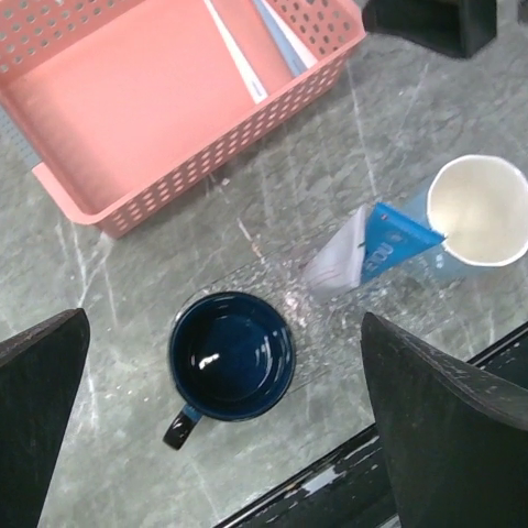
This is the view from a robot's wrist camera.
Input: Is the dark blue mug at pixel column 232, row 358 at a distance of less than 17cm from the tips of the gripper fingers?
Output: No
